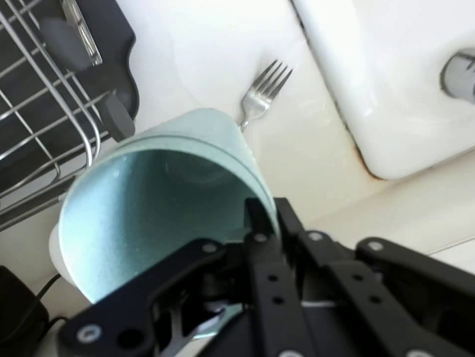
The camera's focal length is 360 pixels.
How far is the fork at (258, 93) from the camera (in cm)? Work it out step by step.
Real size ≈ 2.8 cm
Opposite edges: (249, 87), (271, 102)
Size in pixels = √((271 − 249)² + (102 − 87)²) = 27 px
Depth = focal length × real size ÷ size in pixels = 360 × 2.8 ÷ 27 = 37.3 cm
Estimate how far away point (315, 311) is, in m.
0.094
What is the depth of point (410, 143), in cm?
38.4
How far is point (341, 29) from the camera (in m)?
0.336
